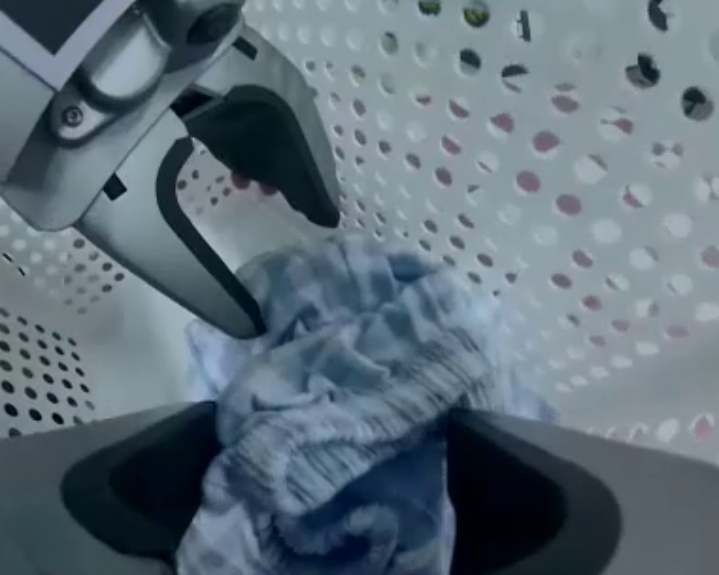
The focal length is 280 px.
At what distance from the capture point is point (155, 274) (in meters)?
0.080

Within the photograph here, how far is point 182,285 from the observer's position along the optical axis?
88mm

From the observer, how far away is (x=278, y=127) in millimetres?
109

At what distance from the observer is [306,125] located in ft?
0.378

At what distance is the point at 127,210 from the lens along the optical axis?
6.4 cm

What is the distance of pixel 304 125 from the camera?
0.114m

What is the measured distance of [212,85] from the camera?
0.243 feet

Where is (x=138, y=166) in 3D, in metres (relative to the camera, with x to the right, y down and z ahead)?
(-0.062, -0.033, 0.062)

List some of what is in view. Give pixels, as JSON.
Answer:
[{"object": "bunched cloth", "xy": [338, 406]}]

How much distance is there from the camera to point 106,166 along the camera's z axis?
0.053 meters

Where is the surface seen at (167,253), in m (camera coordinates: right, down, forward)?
(-0.062, -0.010, 0.080)
